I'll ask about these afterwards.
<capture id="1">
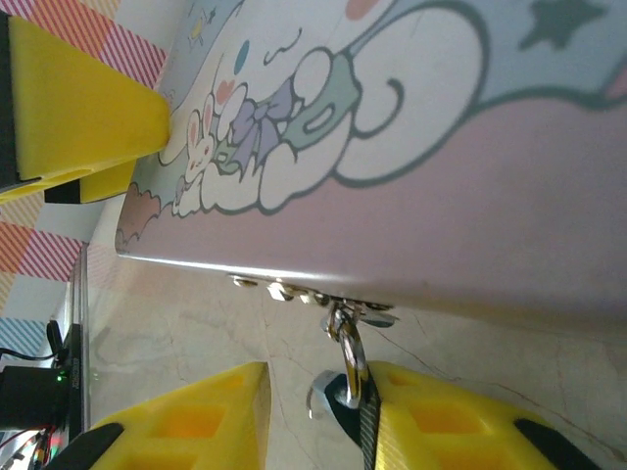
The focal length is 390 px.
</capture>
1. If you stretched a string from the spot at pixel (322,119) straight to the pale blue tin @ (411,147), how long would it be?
Roughly 0.017 metres.
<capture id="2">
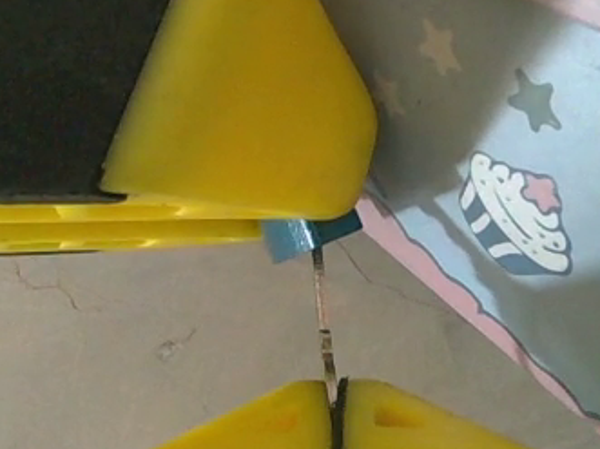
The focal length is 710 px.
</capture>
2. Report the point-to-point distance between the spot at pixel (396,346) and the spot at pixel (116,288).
Roughly 0.085 metres.
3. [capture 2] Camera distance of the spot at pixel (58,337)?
Roughly 0.206 metres.
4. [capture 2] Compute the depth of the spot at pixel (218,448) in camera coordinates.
Roughly 0.076 metres.
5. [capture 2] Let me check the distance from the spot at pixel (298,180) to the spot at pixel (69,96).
Roughly 0.032 metres.
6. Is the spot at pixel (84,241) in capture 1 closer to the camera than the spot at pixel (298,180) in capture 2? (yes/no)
No.
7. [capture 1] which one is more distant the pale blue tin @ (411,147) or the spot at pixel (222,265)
The spot at pixel (222,265).
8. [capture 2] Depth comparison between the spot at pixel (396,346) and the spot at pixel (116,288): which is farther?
The spot at pixel (116,288).
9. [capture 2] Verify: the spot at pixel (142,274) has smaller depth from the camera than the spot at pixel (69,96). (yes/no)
No.
